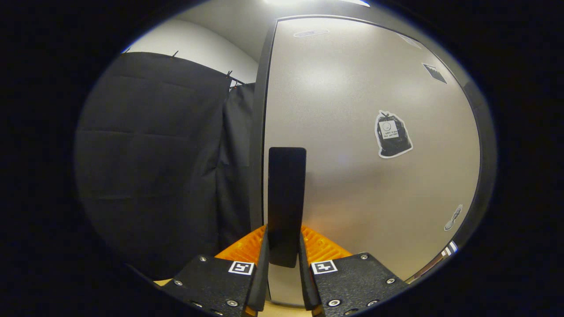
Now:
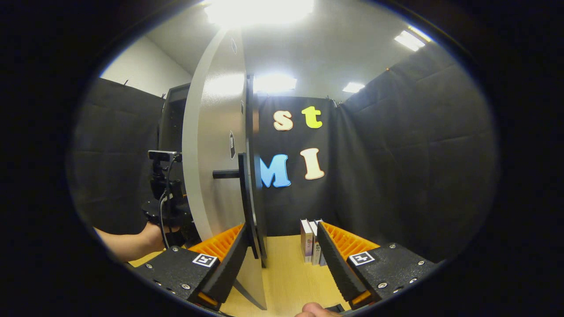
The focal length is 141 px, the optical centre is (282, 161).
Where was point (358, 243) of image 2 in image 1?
on the gripper
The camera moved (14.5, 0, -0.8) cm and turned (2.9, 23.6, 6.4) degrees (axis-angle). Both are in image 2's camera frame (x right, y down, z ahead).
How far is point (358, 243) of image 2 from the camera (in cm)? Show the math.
In image 1: it moves with the camera, so can't triangulate
Estimated depth ≈ 8.2 cm
